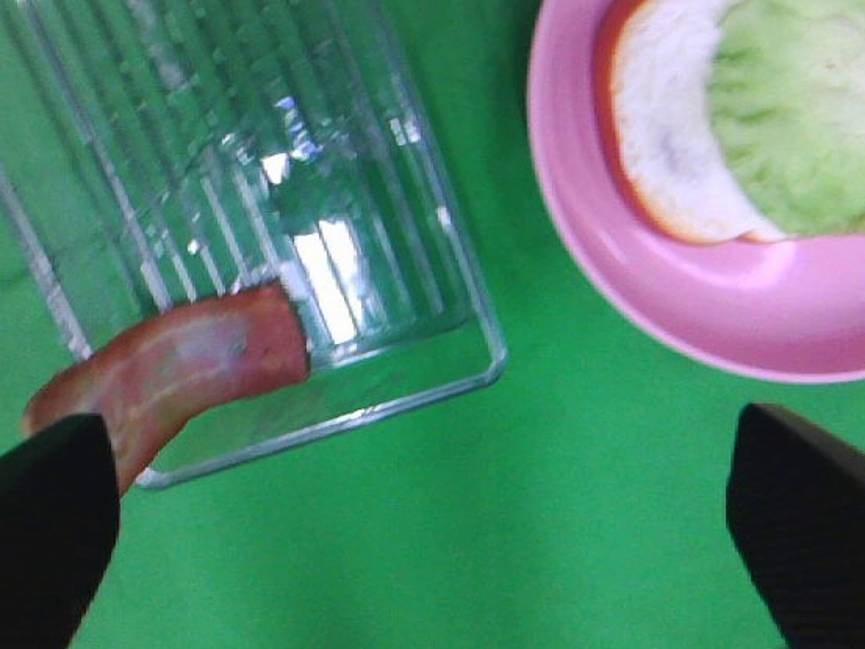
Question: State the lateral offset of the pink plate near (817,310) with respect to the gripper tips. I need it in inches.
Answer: right: 6.1 in

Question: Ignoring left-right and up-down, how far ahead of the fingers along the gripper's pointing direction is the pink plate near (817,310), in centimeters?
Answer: ~17.0 cm

